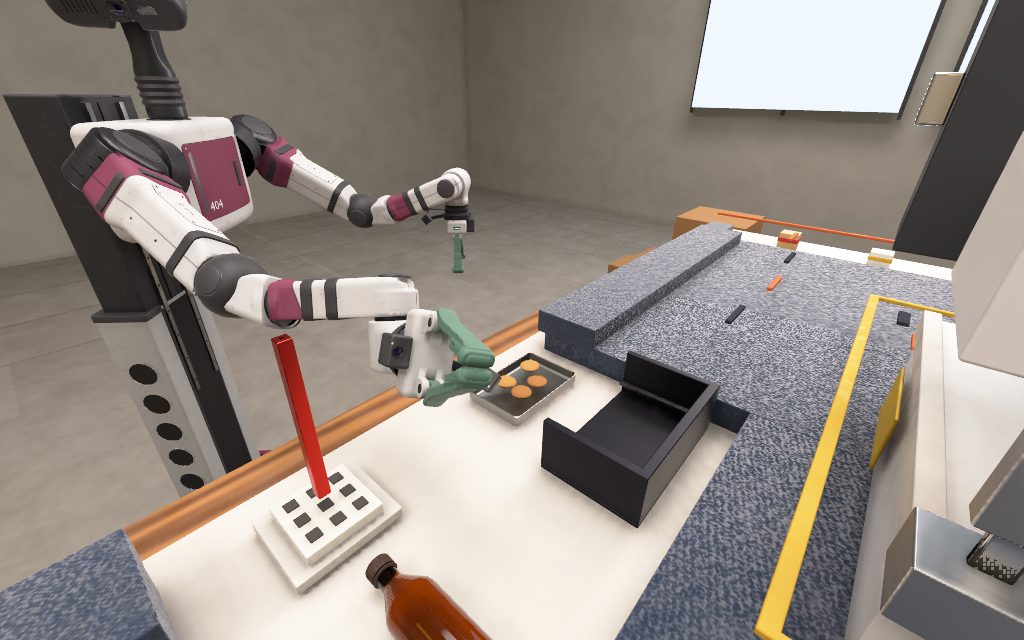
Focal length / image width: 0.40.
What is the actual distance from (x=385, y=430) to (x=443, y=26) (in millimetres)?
6464

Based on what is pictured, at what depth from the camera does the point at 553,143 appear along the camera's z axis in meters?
5.628

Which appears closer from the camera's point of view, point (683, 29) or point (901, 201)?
point (901, 201)

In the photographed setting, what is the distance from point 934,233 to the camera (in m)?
0.364

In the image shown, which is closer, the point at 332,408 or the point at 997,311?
the point at 997,311

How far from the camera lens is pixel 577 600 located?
1.583 ft

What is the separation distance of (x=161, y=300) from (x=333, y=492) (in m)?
0.679

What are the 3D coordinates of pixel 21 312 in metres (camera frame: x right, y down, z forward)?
(-3.148, -0.048, 2.781)

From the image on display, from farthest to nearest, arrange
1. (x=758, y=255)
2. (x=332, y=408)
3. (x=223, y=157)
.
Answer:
(x=332, y=408) → (x=758, y=255) → (x=223, y=157)

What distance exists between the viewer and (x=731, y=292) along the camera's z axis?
1.117 metres

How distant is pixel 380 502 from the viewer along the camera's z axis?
0.549 meters

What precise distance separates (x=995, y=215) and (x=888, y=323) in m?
0.961

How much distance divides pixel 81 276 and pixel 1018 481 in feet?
15.585

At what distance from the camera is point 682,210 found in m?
4.832

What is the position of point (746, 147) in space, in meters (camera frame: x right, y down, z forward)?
(2.286, -1.681, 4.224)

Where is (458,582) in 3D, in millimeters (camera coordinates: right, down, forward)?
(-62, 302, 499)

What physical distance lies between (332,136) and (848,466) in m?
5.675

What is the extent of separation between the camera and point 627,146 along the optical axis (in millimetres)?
4998

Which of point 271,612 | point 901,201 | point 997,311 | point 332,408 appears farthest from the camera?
point 901,201

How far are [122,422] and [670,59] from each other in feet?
16.978

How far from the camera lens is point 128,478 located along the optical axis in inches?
63.19

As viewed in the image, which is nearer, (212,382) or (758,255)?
(212,382)

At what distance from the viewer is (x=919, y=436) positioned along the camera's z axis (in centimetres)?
39.1
